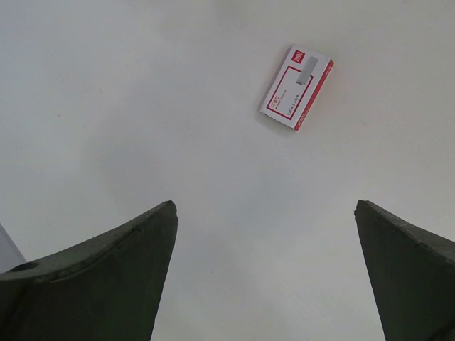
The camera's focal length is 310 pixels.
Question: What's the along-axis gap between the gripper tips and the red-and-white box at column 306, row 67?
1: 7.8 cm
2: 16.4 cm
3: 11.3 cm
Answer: 2: 16.4 cm

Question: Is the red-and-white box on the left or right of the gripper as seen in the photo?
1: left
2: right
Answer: 2: right

